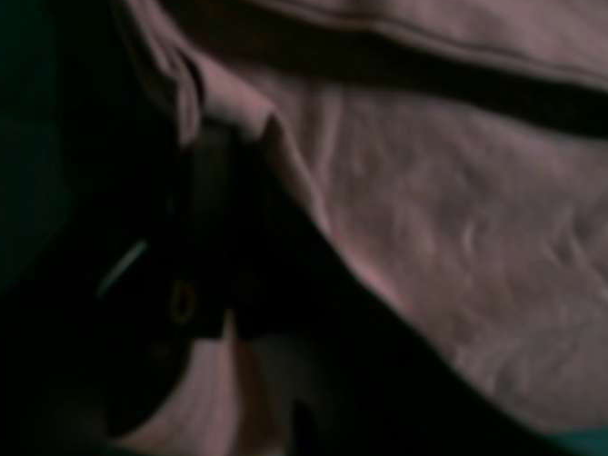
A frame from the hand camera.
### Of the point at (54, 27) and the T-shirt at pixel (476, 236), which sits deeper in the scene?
T-shirt at pixel (476, 236)

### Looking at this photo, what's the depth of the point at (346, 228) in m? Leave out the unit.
0.124

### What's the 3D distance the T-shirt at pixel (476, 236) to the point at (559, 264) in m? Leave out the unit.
0.028

